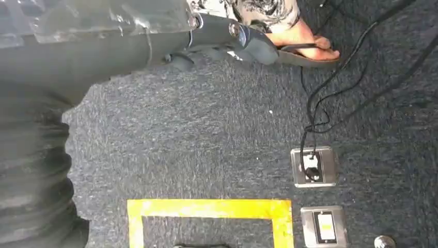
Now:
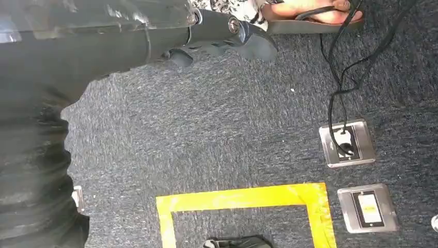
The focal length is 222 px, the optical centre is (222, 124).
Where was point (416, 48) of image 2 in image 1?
[379, 90]
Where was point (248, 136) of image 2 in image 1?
[225, 150]
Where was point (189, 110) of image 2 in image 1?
[170, 117]
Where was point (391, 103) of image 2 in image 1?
[355, 135]
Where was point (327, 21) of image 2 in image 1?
[309, 57]
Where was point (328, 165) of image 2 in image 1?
[295, 184]
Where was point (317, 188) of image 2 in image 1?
[283, 205]
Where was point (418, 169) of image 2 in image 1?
[369, 196]
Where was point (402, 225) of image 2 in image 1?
[351, 243]
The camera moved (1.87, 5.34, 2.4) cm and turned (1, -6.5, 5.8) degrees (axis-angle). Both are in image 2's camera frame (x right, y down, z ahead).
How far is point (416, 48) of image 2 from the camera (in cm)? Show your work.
In image 1: (379, 90)
Lens distortion: small
Corrected for the turn = (379, 90) rotated by (-1, 6.5, -5.8) degrees = (415, 73)
Disparity in y = 73 - 48 = 25 px
Pixels from centre = 73 - 124 = -51 px
Depth = (focal length * move down - pixels from centre * move ahead) / disparity = (222 * 5.34 - (-51) * 2.4) / 25 = (1185.48 - (-122.4)) / 25 = 1307.88 / 25 = 52.3 cm
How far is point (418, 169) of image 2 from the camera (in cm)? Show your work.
In image 1: (369, 196)
Lens distortion: small
Corrected for the turn = (369, 196) rotated by (-1, 6.5, -5.8) degrees = (417, 189)
Disparity in y = 189 - 169 = 20 px
Pixels from centre = 189 - 124 = 65 px
Depth = (focal length * move down - pixels from centre * move ahead) / disparity = (222 * 5.34 - 65 * 2.4) / 20 = (1185.48 - 156) / 20 = 1029.48 / 20 = 51.5 cm
